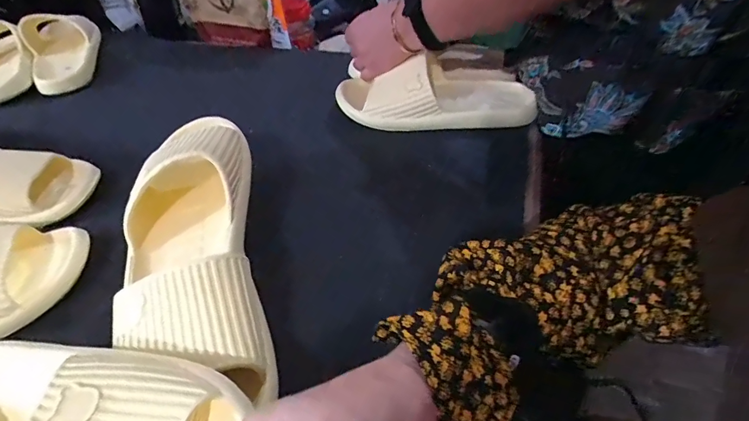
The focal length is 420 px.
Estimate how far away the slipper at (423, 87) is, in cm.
53.1
